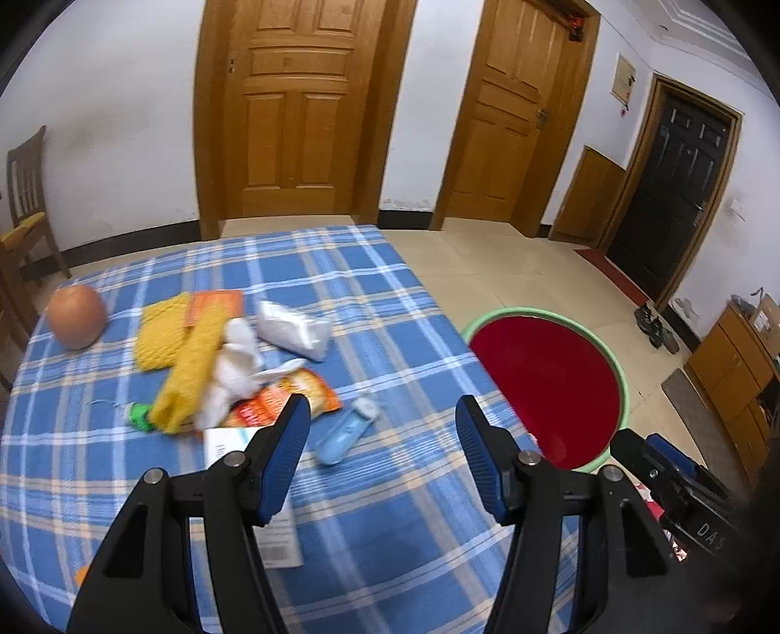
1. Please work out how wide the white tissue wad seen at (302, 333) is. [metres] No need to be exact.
Approx. 0.03 metres.
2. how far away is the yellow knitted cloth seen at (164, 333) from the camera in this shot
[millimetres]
Approx. 216 millimetres.
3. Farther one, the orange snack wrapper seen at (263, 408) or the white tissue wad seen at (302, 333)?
The white tissue wad.
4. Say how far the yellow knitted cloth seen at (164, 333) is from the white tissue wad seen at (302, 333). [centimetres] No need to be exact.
Approx. 13 centimetres.
